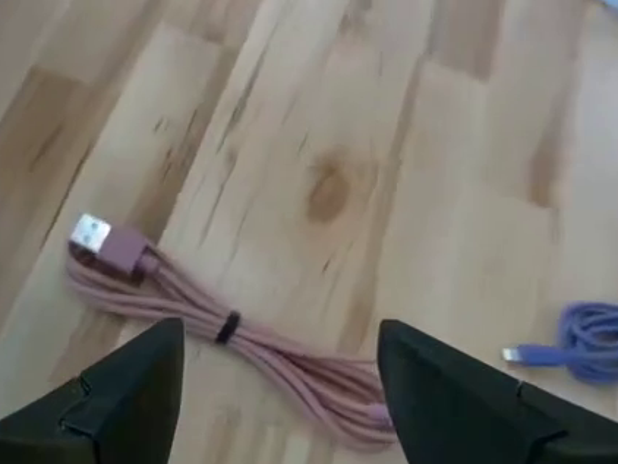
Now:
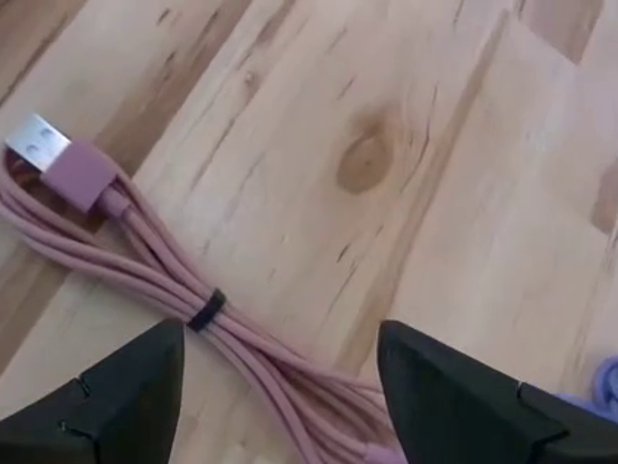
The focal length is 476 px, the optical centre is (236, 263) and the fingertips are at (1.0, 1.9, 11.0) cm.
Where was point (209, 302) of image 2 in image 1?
[228, 320]
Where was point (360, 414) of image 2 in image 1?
[363, 385]
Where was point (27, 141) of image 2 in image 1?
[82, 233]
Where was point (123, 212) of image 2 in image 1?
[155, 269]
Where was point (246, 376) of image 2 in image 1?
[267, 371]
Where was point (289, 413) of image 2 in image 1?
[306, 393]
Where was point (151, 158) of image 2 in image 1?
[168, 228]
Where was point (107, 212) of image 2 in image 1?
[144, 271]
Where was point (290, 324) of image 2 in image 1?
[295, 326]
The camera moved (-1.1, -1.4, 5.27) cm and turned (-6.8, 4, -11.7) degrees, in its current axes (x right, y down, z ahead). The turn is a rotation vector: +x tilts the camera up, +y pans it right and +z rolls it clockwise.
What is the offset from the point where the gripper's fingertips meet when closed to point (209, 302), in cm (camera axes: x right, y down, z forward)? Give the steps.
Match in image 1: (228, 320)
Lens distortion: small
Without the rotation = (228, 320) rotated by (6.8, -4, 11.7) degrees = (189, 258)
Shift in y = 258 - 302 = -44 px
Pixels from centre = 258 - 263 = -5 px
Depth = (focal length * move down - pixels from centre * move ahead) / shift = (476 * (-1.4) - (-5) * 5.27) / (-44) = (-666.4 - (-26.35)) / (-44) = -640.05 / (-44) = 14.5 cm
Right of the camera = (x - centre x) * depth / focal length = (209 - 236) * 14.5 / 476 = -0.8 cm
Down from the camera = (y - centre y) * depth / focal length = (302 - 263) * 14.5 / 476 = 1.2 cm
Offset = (right, down, depth) - fingertips = (-0.8, 1.2, 14.5) - (1.0, 1.9, 11.0) = (-1.8, -0.7, 3.5) cm
If I closed now, would that point be between the fingertips? no
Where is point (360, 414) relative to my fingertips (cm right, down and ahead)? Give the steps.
Match in image 1: (363, 385)
Lens distortion: small
Without the rotation = (363, 385) rotated by (6.8, -4, 11.7) degrees = (305, 344)
Shift in y = 344 - 414 = -70 px
Pixels from centre = 344 - 263 = 81 px
Depth = (focal length * move down - pixels from centre * move ahead) / shift = (476 * (-1.4) - 81 * 5.27) / (-70) = (-666.4 - 426.87) / (-70) = -1093.27 / (-70) = 15.6 cm
Right of the camera = (x - centre x) * depth / focal length = (360 - 236) * 15.6 / 476 = 4.1 cm
Down from the camera = (y - centre y) * depth / focal length = (414 - 263) * 15.6 / 476 = 4.9 cm
Offset = (right, down, depth) - fingertips = (4.1, 4.9, 15.6) - (1.0, 1.9, 11.0) = (3.1, 3.0, 4.6) cm
If I closed now, would that point be between the fingertips? no
